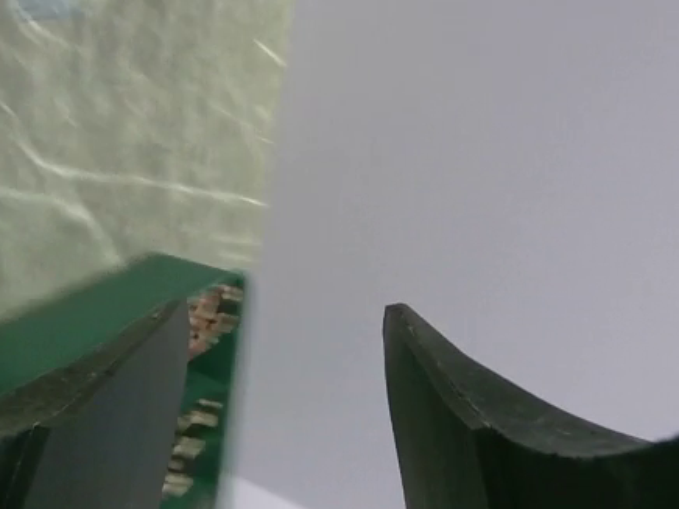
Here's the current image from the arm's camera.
How far is the spot at pixel column 218, row 463 from where the picture was taken (centimeters)? Just the number. 57.4
What's the camera's distance to the spot at pixel column 439, row 354 (centimeters)? Just the number. 10.8
what depth is the spot at pixel column 42, row 280 at
In centimeters, please. Just the number. 40.5
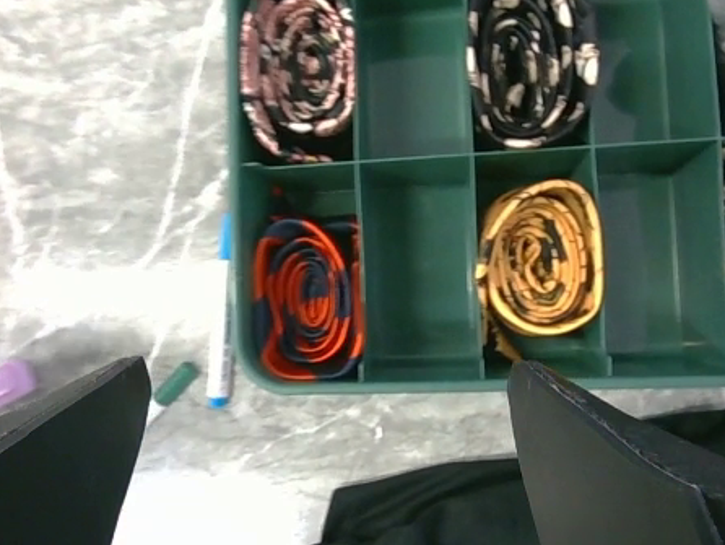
How far is the spot at pixel column 382, row 113 from where the picture was taken (centimeters)? Just the number. 40.5
What's the camera's distance to the spot at pixel column 652, row 521 (centimeters)? Just the number. 8.0
what depth is the spot at pixel column 28, row 438 at
In centimeters, please. Just the number. 9.5
